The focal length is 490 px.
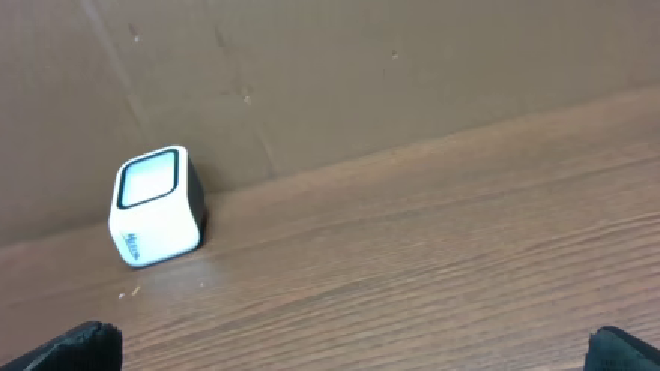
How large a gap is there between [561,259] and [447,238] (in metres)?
0.098

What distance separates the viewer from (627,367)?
79 mm

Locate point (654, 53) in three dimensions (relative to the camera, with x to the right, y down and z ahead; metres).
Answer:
(0.378, -0.154, 0.541)

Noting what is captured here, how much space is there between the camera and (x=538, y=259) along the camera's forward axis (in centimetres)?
36.8

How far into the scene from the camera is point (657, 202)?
1.249 feet

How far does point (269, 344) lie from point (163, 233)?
21.7 centimetres

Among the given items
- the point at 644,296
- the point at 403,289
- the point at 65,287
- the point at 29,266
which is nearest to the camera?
the point at 644,296

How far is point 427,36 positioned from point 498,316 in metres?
0.349

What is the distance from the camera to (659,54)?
21.30 inches

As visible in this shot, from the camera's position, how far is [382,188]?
542 mm

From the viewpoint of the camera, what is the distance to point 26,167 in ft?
2.300

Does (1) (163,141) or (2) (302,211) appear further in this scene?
(1) (163,141)

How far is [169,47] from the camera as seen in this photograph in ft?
1.959

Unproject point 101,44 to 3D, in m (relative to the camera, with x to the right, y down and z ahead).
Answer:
(-0.279, -0.174, 0.604)

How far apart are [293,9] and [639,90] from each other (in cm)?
42.0

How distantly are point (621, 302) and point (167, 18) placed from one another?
21.41 inches

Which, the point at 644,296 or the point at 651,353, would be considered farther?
the point at 644,296

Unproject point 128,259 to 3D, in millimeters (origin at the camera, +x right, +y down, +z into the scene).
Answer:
(-219, 80, 545)

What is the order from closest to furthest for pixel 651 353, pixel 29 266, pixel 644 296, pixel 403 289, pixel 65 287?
pixel 651 353 → pixel 644 296 → pixel 403 289 → pixel 65 287 → pixel 29 266

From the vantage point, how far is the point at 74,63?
2.037 feet

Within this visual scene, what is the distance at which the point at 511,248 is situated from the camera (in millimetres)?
388

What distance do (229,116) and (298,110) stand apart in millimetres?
91

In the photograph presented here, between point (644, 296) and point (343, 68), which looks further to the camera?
point (343, 68)
